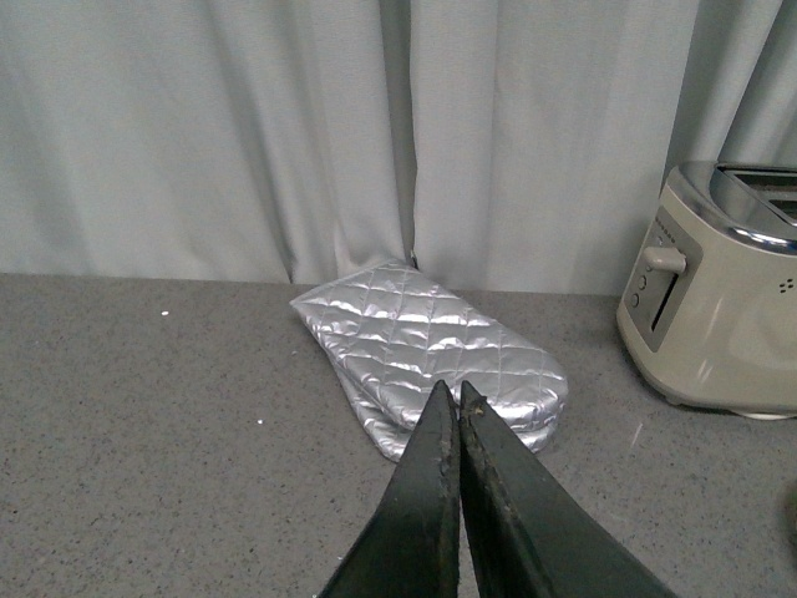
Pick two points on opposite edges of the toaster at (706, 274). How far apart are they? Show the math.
Real span ≈ 22.6 cm
Edge pixels: (706, 162), (706, 406)
Span in the image = 406 - 162 = 244 px
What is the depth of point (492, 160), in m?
0.522
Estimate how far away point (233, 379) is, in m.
0.479
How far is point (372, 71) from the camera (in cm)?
45.6
